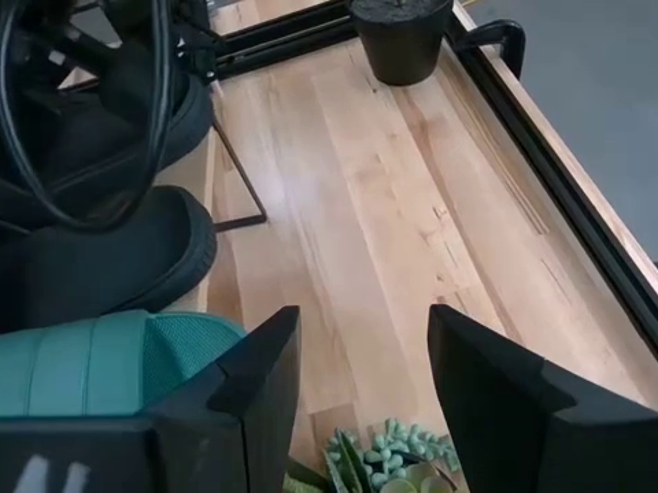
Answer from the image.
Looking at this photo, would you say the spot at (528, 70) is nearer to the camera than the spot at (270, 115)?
no
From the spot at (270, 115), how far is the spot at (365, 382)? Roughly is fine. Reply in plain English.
The estimated distance from the spot at (365, 382) to the spot at (270, 115) is 36 centimeters.
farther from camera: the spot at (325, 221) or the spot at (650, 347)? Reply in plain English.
Depth comparison of the spot at (325, 221) and the spot at (650, 347): the farther is the spot at (325, 221).
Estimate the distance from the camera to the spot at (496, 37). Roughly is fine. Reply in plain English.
Measured from the camera, the spot at (496, 37) is 54 centimeters away.
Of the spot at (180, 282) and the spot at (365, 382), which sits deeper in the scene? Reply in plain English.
Seen from the camera, of the spot at (180, 282) and the spot at (365, 382) the further one is the spot at (365, 382).
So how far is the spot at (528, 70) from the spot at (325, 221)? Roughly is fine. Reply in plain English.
The actual distance between the spot at (528, 70) and the spot at (325, 221) is close to 168 centimeters.
